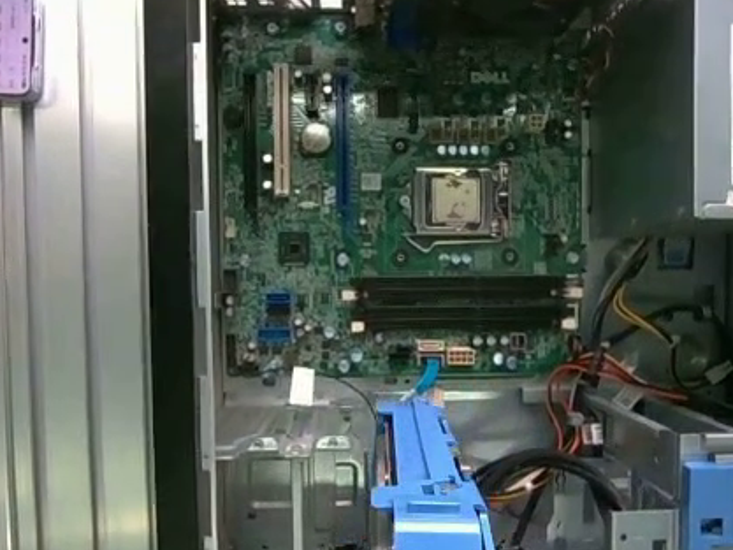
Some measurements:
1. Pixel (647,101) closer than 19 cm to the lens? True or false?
false
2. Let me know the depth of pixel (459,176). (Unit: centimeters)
47.0 cm
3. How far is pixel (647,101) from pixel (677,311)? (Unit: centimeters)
16.8 cm
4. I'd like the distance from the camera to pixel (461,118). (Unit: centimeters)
47.5 cm
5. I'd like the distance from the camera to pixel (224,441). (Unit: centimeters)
36.3 cm
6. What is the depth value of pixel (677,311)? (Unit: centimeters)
48.6 cm
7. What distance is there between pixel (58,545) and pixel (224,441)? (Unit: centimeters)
21.3 cm
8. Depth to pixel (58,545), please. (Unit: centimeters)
48.2 cm
